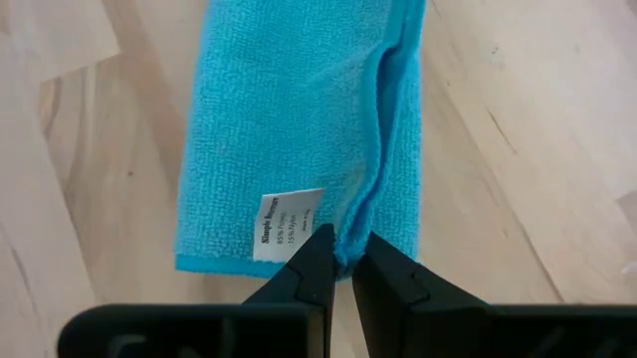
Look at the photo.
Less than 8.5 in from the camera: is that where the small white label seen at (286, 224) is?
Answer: yes
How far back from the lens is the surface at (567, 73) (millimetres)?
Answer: approx. 156 mm
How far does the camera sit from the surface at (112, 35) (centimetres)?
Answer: approx. 15.9 cm
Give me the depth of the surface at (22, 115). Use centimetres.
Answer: approx. 15.0 cm
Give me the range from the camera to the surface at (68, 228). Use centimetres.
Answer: approx. 14.0 cm
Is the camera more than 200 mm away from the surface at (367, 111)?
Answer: no
